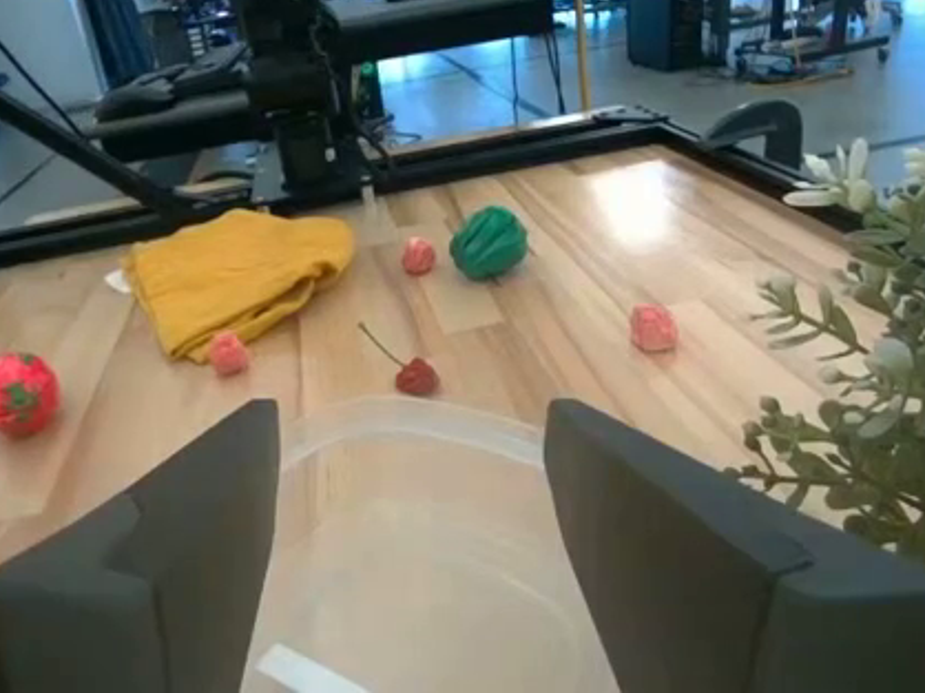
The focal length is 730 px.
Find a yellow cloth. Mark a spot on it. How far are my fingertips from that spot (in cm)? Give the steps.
Where the fingertips would meet: pixel (427, 423), depth ≈ 10.9 cm
Yellow cloth: pixel (224, 275), depth ≈ 57.7 cm
Ahead = object depth - fingertip depth = 57.7 - 10.9 = 46.8 cm
Right of the fingertips ≈ -11.6 cm
Down from the fingertips ≈ -3.8 cm
Distance = √(ahead² + right² + down²) = √(46.8² + (-11.6)² + (-3.8)²) = 48.4 cm
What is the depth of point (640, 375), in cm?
39.3
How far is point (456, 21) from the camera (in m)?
1.015
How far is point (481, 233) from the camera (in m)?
0.518
